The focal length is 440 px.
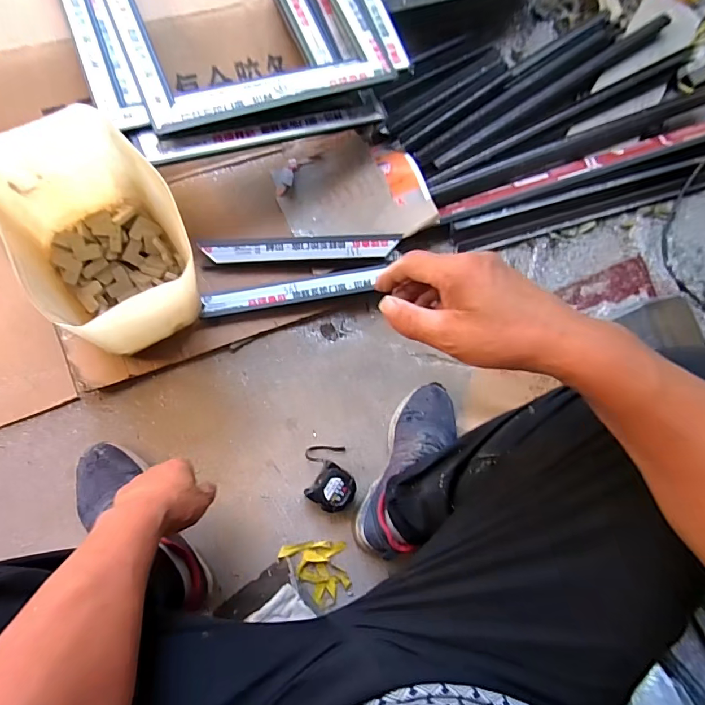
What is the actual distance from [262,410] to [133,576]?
397 mm

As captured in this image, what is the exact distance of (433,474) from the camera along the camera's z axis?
0.579m

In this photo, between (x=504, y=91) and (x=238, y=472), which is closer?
(x=238, y=472)

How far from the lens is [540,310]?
0.312 m

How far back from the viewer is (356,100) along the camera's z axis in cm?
70.9

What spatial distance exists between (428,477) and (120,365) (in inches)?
18.77

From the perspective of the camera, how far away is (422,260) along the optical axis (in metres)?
0.345

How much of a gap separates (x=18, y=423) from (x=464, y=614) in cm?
64.0

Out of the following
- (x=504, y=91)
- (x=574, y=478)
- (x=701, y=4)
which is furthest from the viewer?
(x=701, y=4)

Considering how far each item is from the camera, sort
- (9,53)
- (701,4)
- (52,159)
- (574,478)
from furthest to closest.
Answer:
1. (701,4)
2. (9,53)
3. (52,159)
4. (574,478)

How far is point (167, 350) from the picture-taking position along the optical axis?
2.165 feet

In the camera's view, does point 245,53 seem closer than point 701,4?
Yes

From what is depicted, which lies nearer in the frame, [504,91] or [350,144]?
[350,144]

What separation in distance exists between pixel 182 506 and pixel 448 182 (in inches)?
26.65

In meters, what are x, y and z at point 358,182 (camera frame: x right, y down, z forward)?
(0.004, -0.287, 0.762)

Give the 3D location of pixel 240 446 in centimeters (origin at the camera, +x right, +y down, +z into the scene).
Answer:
(-18.4, 15.2, 68.4)

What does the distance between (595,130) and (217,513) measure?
96.4 cm

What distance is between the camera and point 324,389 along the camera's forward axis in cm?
73.1

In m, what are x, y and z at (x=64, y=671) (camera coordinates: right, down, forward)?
(-0.164, 0.182, 0.225)

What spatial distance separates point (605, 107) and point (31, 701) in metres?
1.148

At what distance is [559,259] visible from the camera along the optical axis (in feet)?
2.900

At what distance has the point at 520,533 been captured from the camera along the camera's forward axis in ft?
1.294

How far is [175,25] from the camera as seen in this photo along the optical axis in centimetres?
66.9
